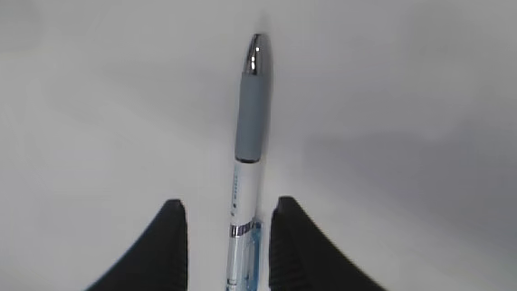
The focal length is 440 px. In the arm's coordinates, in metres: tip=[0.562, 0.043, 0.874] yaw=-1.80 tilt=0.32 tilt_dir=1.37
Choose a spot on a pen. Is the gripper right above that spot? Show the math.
Pen: at (254, 92)
Going straight down, the gripper lands at: (280, 101)
Gap right in the image ≈ -0.010 m
Gap up in the image ≈ 0.007 m
Image right, in the arm's axes = (cos(yaw), sin(yaw)) = (cos(-1.80), sin(-1.80)) = (-0.227, -0.974)
Image up, in the arm's axes = (-sin(yaw), cos(yaw)) = (0.974, -0.227)
Move = gap right · image right + gap up · image up = -0.010 · (-0.227, -0.974) + 0.007 · (0.974, -0.227) = (0.009, 0.008) m
New position = tip + move = (0.562, 0.043) + (0.009, 0.008) = (0.571, 0.051) m
Length of the move = √(0.009² + 0.008²) = 0.012 m
Lined up (within 0.02 m)? 0.012 < 0.02, so yes
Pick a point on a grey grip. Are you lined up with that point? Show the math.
Grey grip: at (252, 121)
Going straight down, the gripper lands at: (280, 101)
Gap right in the image ≈ -0.010 m
Gap up in the image ≈ -0.005 m
Image right, in the arm's axes = (cos(yaw), sin(yaw)) = (cos(-1.80), sin(-1.80)) = (-0.227, -0.974)
Image up, in the arm's axes = (-sin(yaw), cos(yaw)) = (0.974, -0.227)
Move = gap right · image right + gap up · image up = -0.010 · (-0.227, -0.974) + (-0.005) · (0.974, -0.227) = (-0.003, 0.011) m
New position = tip + move = (0.562, 0.043) + (-0.003, 0.011) = (0.559, 0.054) m
Length of the move = √((-0.003)² + 0.011²) = 0.011 m
Lined up (within 0.02 m)? 0.011 < 0.02, so yes
